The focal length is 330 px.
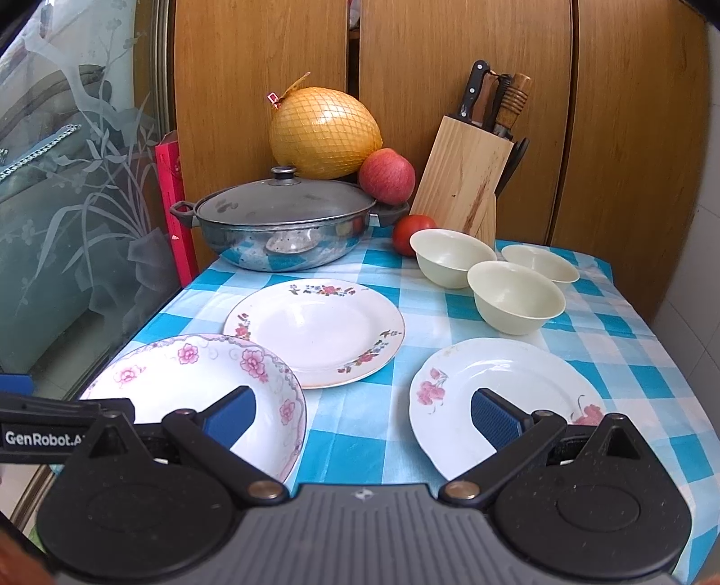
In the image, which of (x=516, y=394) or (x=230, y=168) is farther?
(x=230, y=168)

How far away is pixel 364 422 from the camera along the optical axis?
24.3 centimetres

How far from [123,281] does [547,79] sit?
39.00 inches

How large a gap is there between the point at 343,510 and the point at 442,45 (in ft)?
1.984

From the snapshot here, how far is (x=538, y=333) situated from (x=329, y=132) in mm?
368

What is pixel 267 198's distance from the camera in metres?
0.405

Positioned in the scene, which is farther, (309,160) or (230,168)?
(230,168)

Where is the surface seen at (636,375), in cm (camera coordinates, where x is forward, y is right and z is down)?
(28.4, 31.5, 7.2)

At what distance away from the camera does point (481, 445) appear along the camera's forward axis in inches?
8.47

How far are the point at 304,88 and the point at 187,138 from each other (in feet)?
1.078

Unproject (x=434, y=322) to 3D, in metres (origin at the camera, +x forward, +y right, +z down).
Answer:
(0.359, 0.078, 0.011)

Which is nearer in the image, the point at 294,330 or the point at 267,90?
the point at 294,330

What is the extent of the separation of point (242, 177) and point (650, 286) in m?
0.934

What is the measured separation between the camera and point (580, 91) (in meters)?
0.393

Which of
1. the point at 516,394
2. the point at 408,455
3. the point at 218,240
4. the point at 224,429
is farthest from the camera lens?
the point at 218,240

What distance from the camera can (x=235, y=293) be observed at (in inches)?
15.37

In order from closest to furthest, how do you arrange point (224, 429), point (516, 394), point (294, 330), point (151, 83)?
point (224, 429) → point (516, 394) → point (294, 330) → point (151, 83)

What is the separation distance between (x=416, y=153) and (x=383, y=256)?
200 millimetres

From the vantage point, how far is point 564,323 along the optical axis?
36.8 cm

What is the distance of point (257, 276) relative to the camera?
427 mm

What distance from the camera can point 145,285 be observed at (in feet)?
2.438

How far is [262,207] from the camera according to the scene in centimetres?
38.7

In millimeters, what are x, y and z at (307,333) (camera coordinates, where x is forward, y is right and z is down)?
(330, -54, 20)
